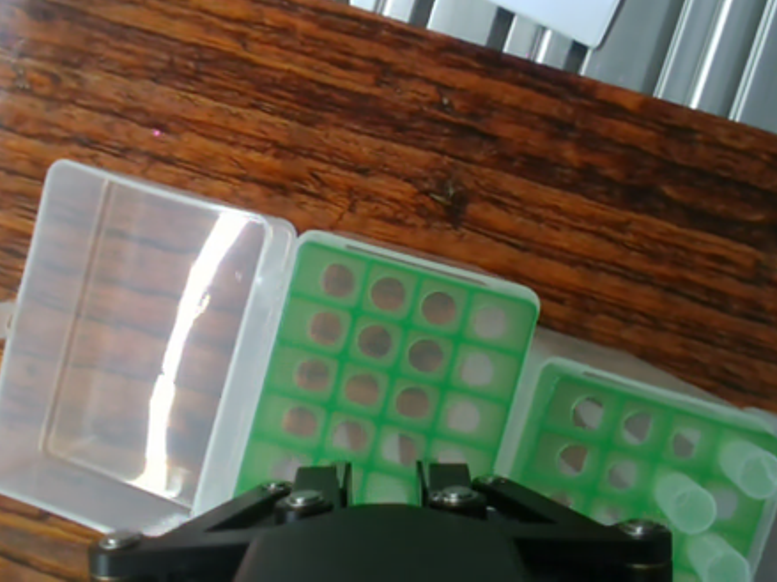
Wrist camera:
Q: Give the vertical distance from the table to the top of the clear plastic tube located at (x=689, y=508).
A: 15.3 centimetres.
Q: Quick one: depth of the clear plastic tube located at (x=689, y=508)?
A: 25.6 centimetres.
